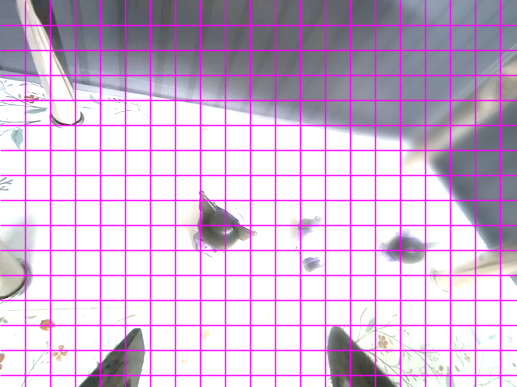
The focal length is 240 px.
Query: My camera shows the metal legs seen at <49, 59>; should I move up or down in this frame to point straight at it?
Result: up
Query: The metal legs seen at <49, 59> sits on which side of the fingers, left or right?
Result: left
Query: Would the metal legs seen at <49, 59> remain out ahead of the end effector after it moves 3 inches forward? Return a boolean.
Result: true
